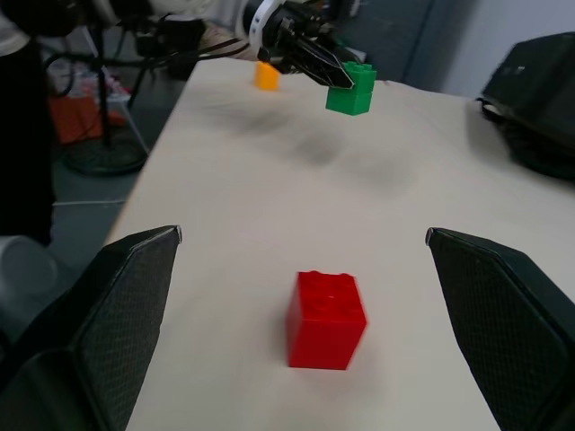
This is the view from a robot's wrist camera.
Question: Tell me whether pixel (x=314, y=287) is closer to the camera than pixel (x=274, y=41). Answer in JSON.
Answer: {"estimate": true}

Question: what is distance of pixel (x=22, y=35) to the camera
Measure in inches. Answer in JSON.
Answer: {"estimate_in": 12}

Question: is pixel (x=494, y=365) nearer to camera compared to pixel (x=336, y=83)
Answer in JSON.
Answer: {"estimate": true}

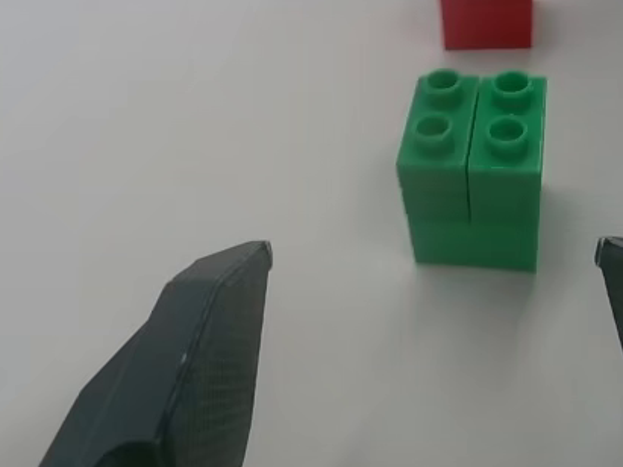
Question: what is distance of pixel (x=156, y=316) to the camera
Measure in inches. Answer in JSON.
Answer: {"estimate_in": 3}

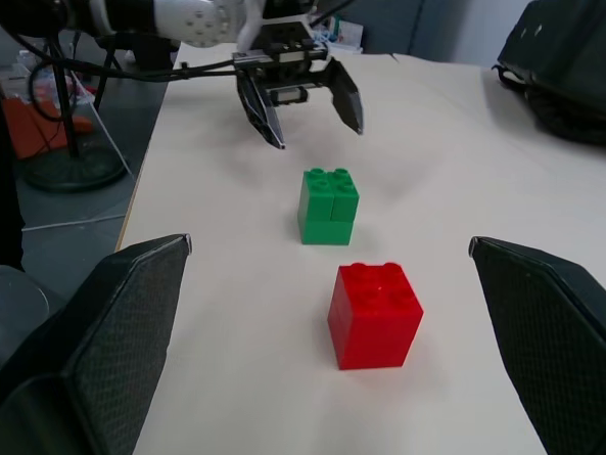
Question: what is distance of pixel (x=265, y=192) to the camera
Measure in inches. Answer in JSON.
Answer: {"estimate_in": 12}

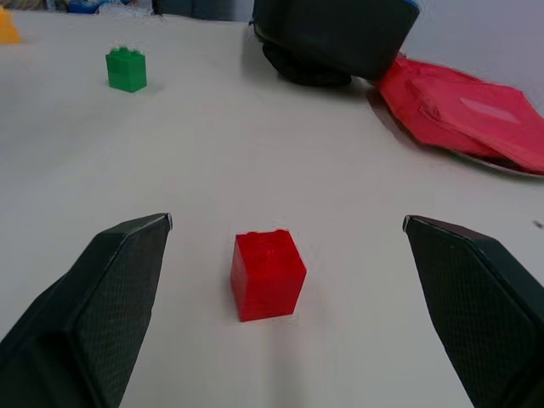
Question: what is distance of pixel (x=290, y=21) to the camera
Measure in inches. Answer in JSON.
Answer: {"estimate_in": 17}

